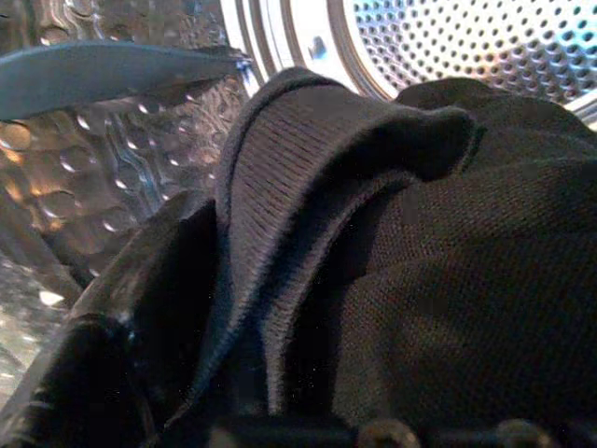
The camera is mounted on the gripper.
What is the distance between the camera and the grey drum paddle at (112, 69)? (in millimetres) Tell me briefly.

From the lens, the grey drum paddle at (112, 69) is about 311 millimetres away.

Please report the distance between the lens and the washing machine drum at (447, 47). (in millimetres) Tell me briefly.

The estimated depth of the washing machine drum at (447, 47) from the camera is 427 millimetres.

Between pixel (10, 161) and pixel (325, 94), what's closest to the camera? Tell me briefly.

Of the two, pixel (10, 161) and pixel (325, 94), the one nearest the camera is pixel (325, 94).

